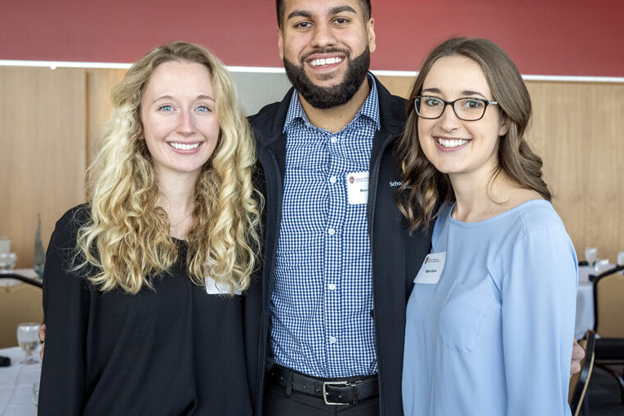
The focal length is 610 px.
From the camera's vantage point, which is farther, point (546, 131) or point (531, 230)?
point (546, 131)

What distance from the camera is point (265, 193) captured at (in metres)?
2.18

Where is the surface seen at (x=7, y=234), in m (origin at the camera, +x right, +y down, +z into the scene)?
(-3.21, 0.28, 6.48)

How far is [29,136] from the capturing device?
652 cm

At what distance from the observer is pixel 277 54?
6.76 metres

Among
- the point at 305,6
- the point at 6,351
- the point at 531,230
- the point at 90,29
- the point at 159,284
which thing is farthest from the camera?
the point at 90,29

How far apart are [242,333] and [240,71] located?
5.20m

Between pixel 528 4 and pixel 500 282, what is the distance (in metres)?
6.71

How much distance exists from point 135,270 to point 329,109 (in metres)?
0.92

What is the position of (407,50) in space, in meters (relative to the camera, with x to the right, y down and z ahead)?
(1.12, -1.83, 7.13)

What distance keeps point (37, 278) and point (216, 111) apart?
3.67 m

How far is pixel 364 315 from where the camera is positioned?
2.06 metres

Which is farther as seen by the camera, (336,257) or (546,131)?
(546,131)

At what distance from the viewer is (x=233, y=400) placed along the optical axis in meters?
1.85

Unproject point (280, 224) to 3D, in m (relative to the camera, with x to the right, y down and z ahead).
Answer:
(-0.11, 0.06, 2.13)

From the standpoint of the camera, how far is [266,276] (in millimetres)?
2050

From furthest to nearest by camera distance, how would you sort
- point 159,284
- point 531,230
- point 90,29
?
point 90,29
point 159,284
point 531,230

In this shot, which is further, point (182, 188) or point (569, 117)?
point (569, 117)

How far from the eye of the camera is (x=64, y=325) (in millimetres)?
1721

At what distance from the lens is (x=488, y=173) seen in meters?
1.77

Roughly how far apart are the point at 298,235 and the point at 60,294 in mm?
772

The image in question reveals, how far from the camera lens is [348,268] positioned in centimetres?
206

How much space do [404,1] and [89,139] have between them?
3.87 m
